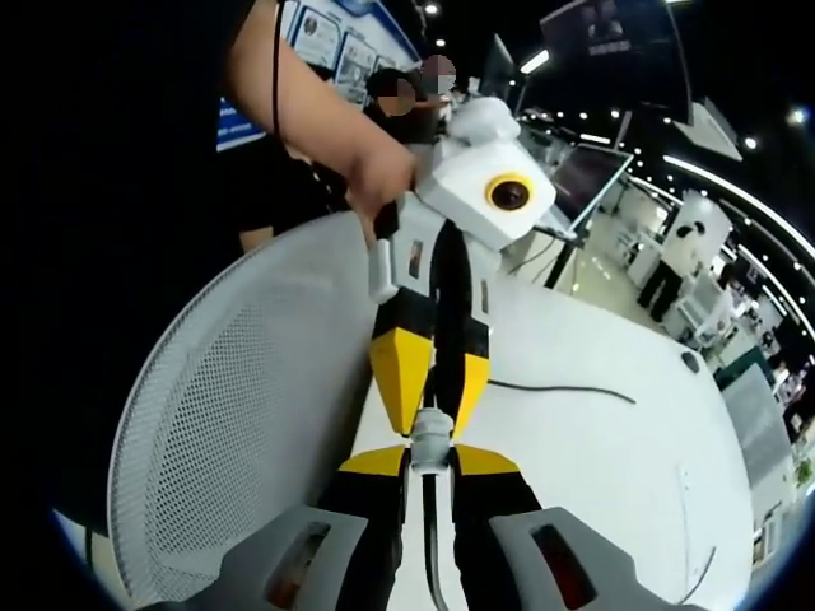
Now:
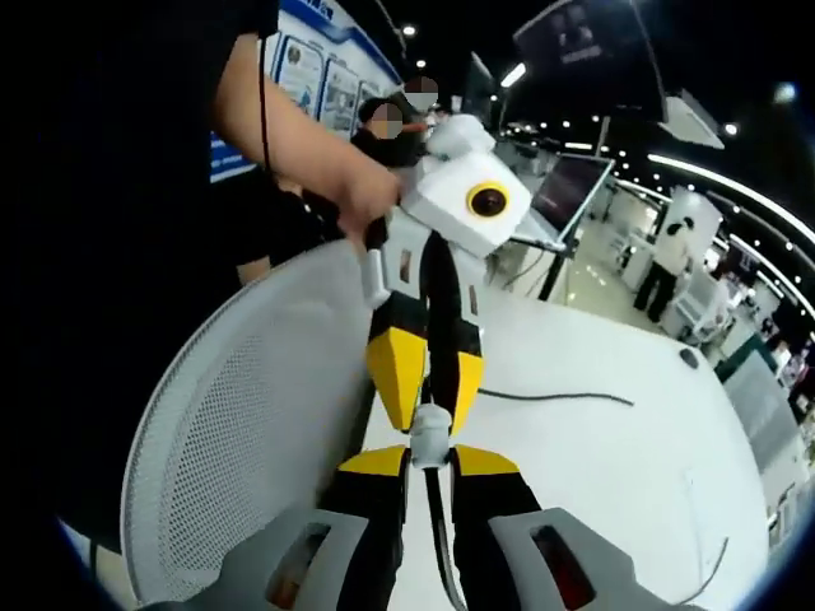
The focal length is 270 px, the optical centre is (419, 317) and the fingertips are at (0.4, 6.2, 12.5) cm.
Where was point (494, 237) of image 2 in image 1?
[512, 231]
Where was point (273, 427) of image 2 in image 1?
[267, 408]
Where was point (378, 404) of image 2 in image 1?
[377, 396]
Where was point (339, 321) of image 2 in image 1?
[341, 299]
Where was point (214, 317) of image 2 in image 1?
[209, 287]
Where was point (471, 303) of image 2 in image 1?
[482, 300]
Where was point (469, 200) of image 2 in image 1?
[489, 191]
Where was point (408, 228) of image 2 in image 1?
[421, 217]
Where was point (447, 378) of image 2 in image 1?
[451, 376]
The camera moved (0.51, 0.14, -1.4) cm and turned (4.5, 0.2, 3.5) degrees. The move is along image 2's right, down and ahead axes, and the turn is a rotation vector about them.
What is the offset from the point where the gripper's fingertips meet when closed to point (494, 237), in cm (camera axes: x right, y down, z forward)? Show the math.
Match in image 1: (512, 231)
Lens distortion: too large to triangulate
Depth ~ 16.2 cm
Right of the camera ~ 4.8 cm
Down from the camera ~ -5.1 cm
From the fingertips = (right, down, depth) - fingertips = (4.8, -5.1, 16.2) - (0.4, 6.2, 12.5) = (4.4, -11.3, 3.7) cm
Between the fingers? no
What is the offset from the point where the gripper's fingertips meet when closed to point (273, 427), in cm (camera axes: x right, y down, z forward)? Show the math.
Match in image 1: (267, 408)
Lens distortion: too large to triangulate
Depth ~ 21.3 cm
Right of the camera ~ -13.9 cm
Down from the camera ~ 10.4 cm
From the fingertips = (right, down, depth) - fingertips = (-13.9, 10.4, 21.3) - (0.4, 6.2, 12.5) = (-14.3, 4.2, 8.8) cm
Between the fingers? no
